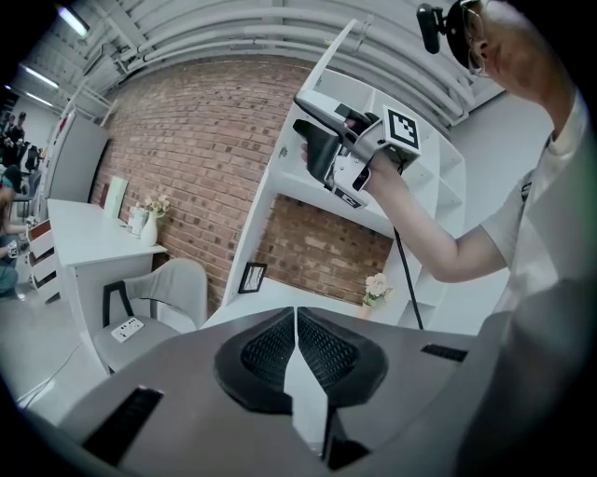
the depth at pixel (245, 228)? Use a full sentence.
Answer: In camera coordinates, pixel (245, 228) has a depth of 436 millimeters.
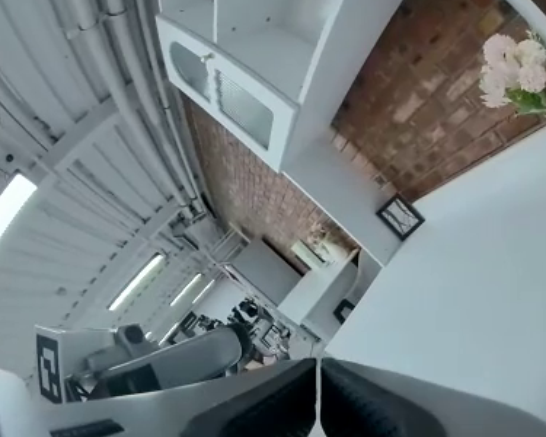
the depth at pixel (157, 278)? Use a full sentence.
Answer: In camera coordinates, pixel (157, 278) has a depth of 4186 millimeters.
